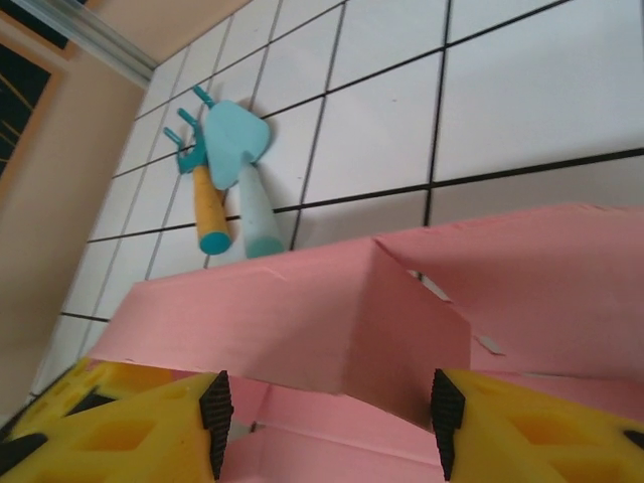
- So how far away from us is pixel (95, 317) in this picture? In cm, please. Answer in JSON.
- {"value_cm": 44.5}
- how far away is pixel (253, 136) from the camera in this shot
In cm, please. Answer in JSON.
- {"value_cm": 34.4}
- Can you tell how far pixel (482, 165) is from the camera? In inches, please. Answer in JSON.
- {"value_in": 8.1}
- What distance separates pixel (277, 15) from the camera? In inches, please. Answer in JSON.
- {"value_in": 16.6}
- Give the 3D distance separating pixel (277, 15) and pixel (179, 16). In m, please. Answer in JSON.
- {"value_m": 0.239}
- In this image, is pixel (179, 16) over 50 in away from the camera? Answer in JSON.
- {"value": false}
